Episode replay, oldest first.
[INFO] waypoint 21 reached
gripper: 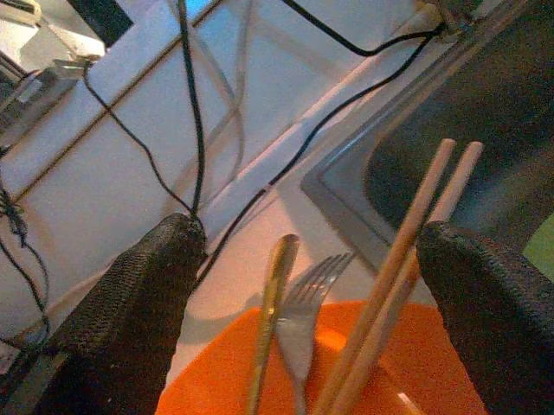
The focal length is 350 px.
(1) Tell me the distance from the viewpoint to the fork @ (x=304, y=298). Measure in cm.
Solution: 17.6 cm
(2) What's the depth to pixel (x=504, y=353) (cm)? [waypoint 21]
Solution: 6.7 cm
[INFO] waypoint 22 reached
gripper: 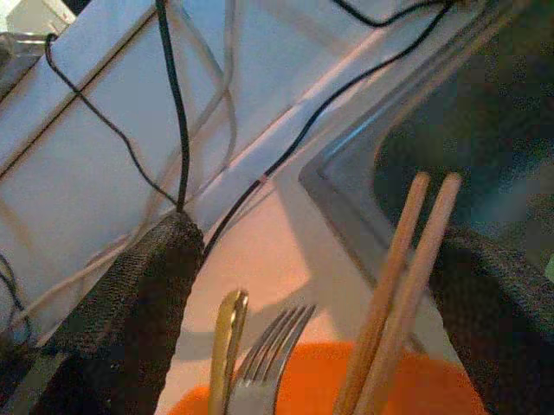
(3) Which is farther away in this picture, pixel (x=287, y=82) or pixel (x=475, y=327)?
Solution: Pixel (x=287, y=82)
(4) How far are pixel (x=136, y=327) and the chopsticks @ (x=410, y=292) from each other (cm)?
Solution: 6.6 cm
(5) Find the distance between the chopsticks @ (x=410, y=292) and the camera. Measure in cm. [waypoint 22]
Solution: 9.0 cm
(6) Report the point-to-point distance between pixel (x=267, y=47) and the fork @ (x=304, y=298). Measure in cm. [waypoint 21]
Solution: 32.4 cm
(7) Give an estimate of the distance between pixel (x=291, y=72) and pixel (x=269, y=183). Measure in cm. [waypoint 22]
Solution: 12.6 cm
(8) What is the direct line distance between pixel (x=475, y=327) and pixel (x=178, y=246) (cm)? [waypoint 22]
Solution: 7.1 cm
